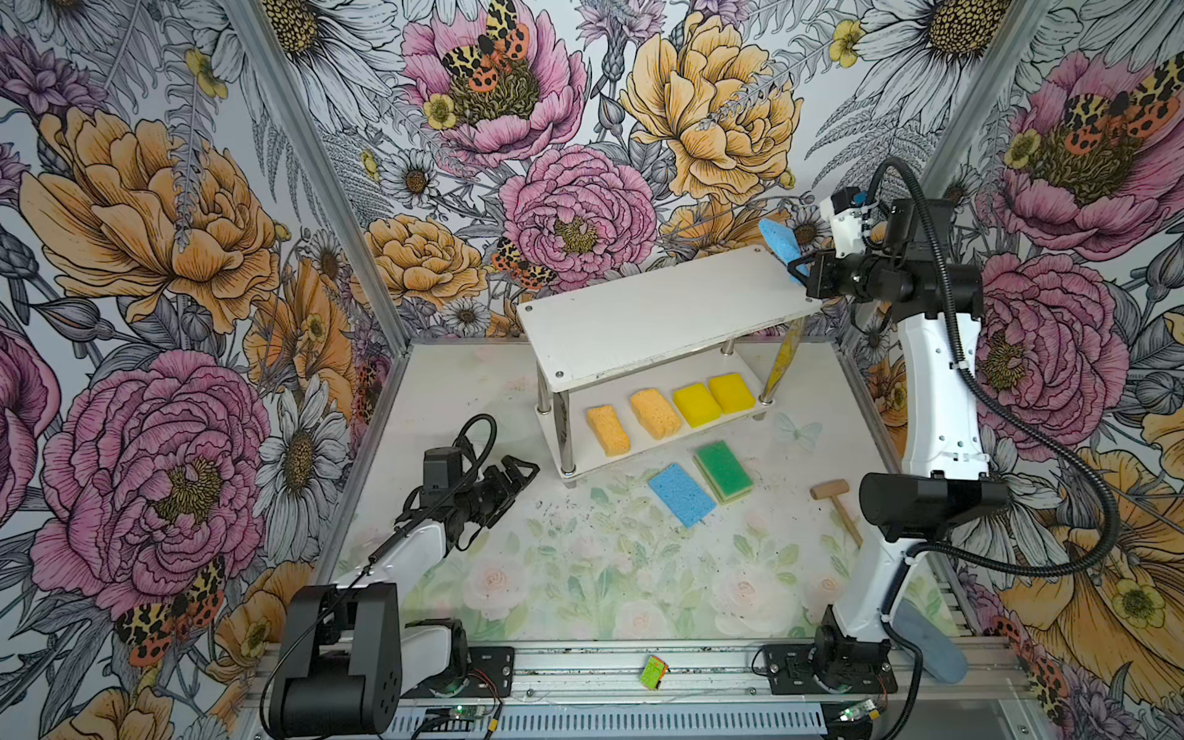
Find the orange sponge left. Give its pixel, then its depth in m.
(604, 420), 0.965 m
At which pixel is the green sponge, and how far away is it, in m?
(727, 476), 0.941 m
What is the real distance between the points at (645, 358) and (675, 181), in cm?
44.8
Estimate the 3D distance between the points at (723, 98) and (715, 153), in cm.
9.6
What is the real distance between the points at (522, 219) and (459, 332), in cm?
39.7
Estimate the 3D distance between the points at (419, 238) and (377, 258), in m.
0.119
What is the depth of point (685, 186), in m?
0.976
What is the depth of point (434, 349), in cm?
124.9
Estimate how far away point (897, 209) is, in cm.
57.2
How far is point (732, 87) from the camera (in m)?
0.841
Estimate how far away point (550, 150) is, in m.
0.918
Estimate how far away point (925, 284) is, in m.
0.508
